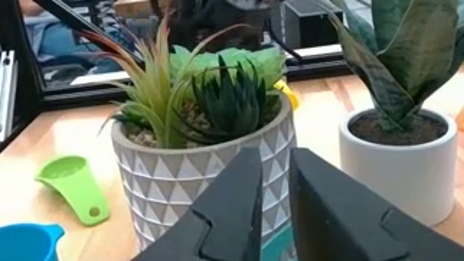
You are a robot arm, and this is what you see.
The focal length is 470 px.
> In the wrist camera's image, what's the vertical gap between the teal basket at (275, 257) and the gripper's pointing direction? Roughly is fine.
Down 5 in
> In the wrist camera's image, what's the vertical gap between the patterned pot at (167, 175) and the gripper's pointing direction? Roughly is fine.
Down 4 in
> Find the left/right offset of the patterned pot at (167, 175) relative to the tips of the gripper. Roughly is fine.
Left 2 in
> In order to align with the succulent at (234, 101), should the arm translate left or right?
Left
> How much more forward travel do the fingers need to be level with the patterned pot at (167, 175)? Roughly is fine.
6 in
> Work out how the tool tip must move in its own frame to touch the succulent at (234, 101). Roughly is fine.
Left 1 in / down 2 in / forward 7 in
